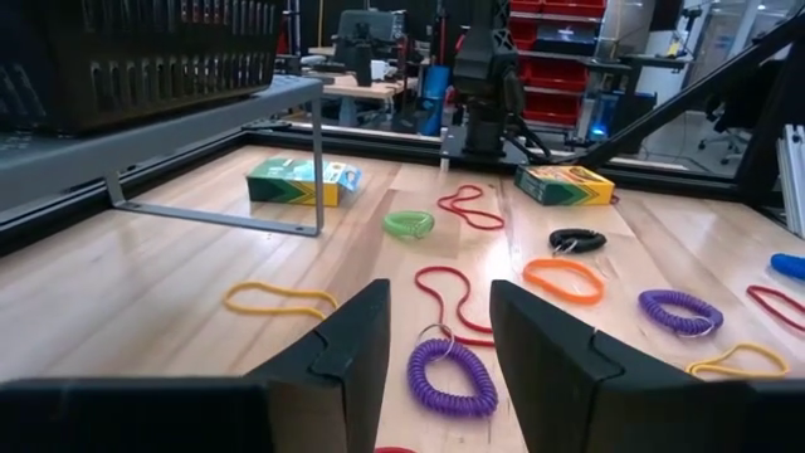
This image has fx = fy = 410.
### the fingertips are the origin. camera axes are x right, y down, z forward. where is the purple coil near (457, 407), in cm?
1.6, 7.0, 9.6

